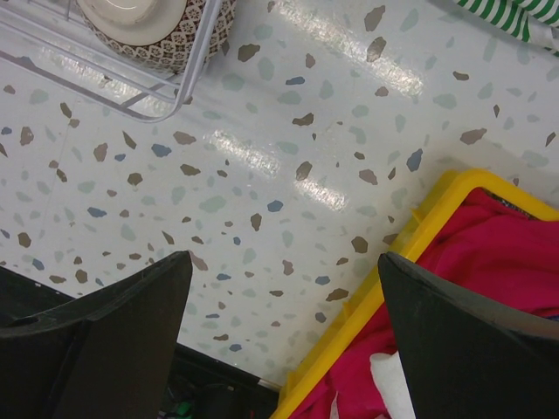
Ignoring sideways offset, the cream plate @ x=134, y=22 is ahead of the fingertips along the approach axis by 14.1cm.
Measured at the fingertips, my distance to the rack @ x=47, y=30 is 29.5cm.
